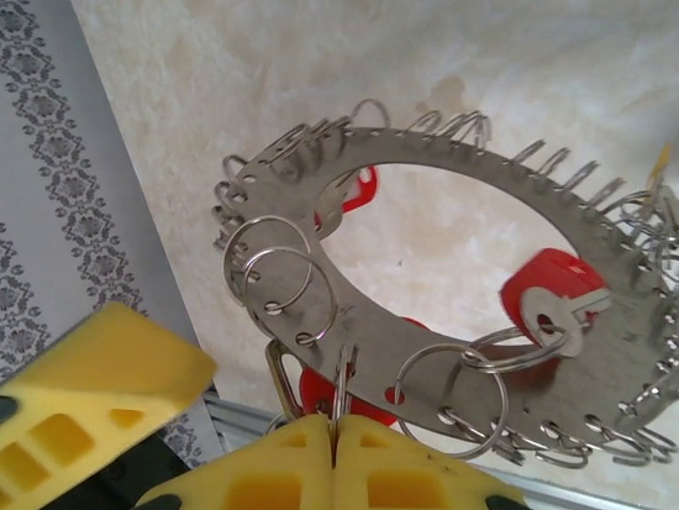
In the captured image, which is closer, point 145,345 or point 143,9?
point 145,345

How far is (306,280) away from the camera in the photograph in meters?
0.111

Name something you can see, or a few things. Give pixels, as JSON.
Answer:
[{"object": "large grey metal keyring", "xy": [432, 148]}]

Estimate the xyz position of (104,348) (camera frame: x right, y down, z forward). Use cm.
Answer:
(-5.1, 2.0, 10.4)

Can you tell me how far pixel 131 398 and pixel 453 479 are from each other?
0.064 metres

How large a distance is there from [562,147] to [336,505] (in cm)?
25.7

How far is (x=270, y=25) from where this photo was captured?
1.307ft

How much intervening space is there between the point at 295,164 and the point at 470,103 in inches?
8.25

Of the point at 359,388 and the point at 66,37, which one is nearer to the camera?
the point at 359,388

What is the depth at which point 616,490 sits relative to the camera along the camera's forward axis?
31.2 cm

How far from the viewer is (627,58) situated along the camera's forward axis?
0.234m

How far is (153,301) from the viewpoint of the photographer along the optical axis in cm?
75.0

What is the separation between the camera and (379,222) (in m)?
0.385

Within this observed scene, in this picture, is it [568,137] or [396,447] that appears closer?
[396,447]

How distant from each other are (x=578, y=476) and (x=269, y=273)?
0.315 metres

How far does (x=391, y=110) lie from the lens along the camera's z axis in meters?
0.341

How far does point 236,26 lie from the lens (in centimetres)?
42.9

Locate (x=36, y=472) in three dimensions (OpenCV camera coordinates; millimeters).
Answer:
(-65, 47, 102)
